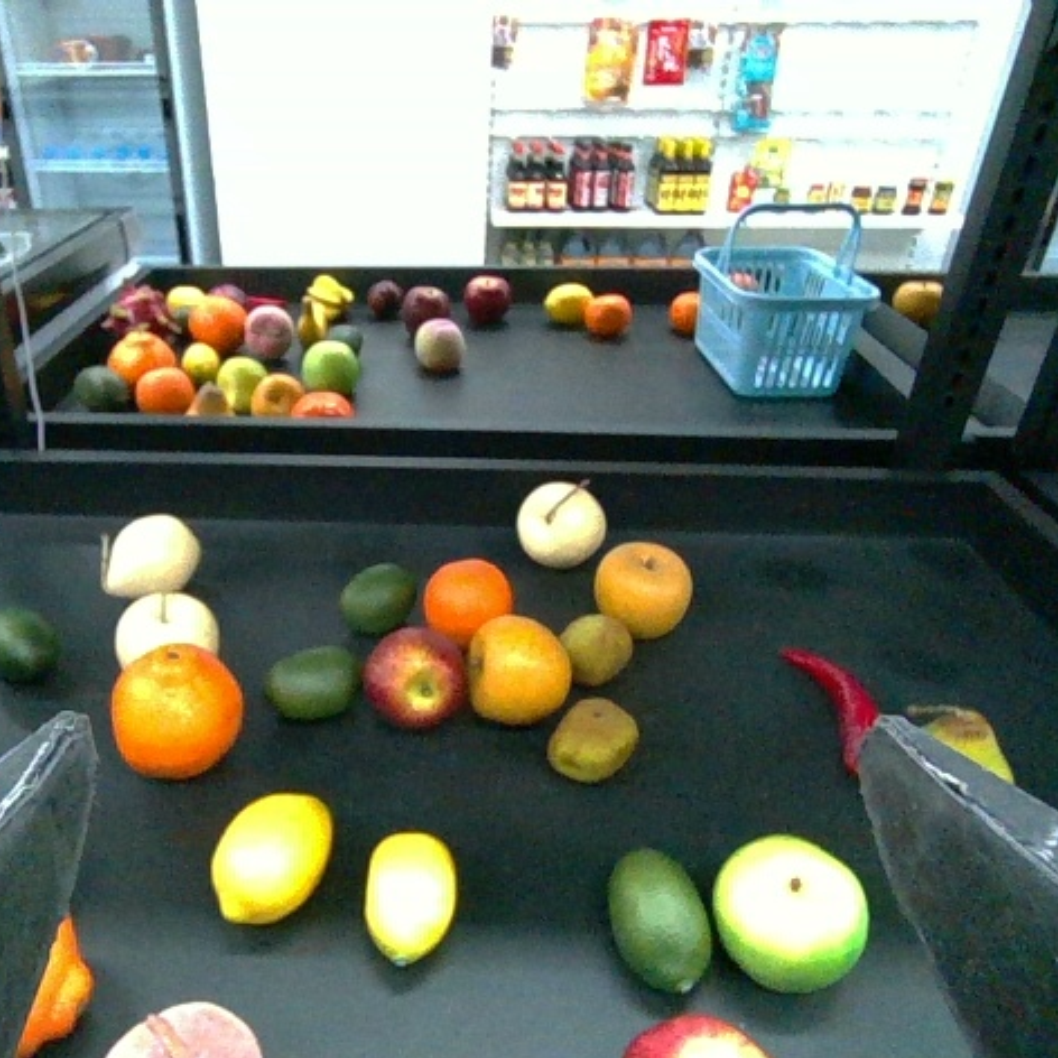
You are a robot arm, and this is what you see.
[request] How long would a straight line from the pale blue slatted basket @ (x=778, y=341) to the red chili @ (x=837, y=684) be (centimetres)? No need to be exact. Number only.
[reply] 76
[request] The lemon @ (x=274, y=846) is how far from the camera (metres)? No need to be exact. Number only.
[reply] 0.55
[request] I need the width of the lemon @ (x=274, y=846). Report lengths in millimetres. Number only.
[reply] 71
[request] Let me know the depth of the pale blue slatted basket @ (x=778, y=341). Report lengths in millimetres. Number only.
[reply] 1327
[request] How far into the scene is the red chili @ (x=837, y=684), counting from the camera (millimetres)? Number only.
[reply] 728
